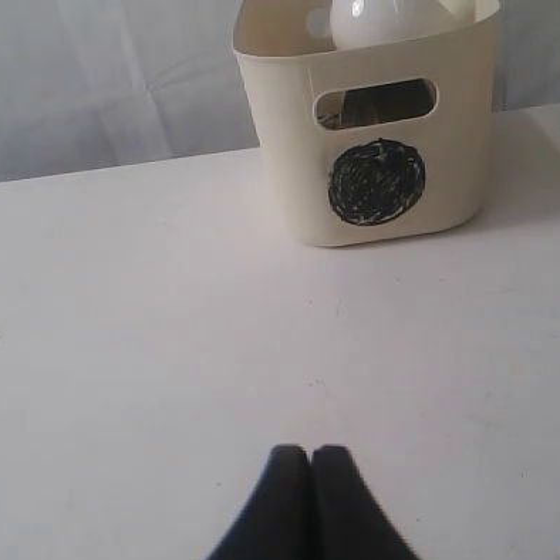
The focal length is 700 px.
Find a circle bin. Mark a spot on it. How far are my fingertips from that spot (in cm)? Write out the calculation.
Where the fingertips would meet: pixel (310, 496), depth ~ 12.0 cm
Circle bin: pixel (290, 158), depth ~ 46.6 cm
Ahead = object depth - fingertip depth = 46.6 - 12.0 = 34.6 cm
Right of the fingertips ~ -0.9 cm
Down from the fingertips ~ -13.3 cm
Total distance = sqrt(ahead**2 + right**2 + down**2) = sqrt(34.6**2 + (-0.9)**2 + (-13.3)**2) = 37.1 cm
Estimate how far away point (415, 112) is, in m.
0.455
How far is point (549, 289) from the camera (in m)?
0.436
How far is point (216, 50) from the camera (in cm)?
72.1
